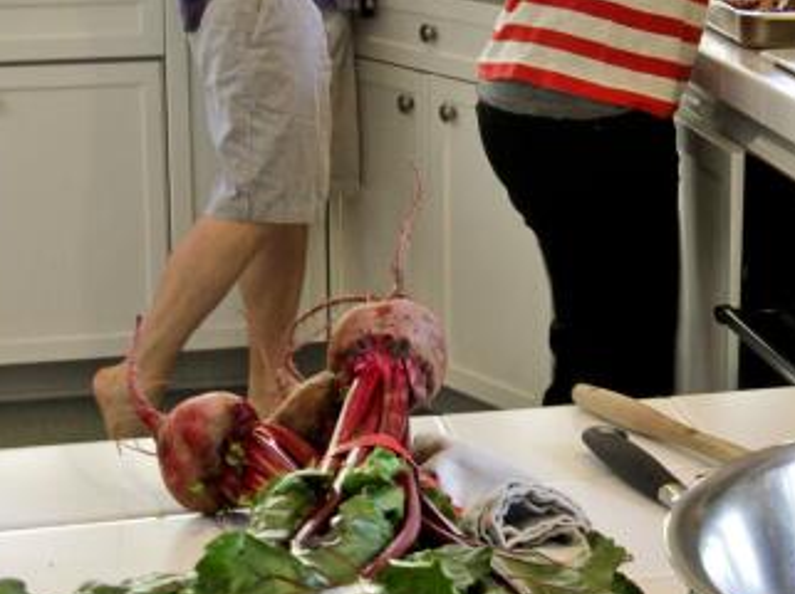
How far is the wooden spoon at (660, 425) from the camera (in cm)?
140.2
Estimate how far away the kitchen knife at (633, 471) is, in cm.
134.1
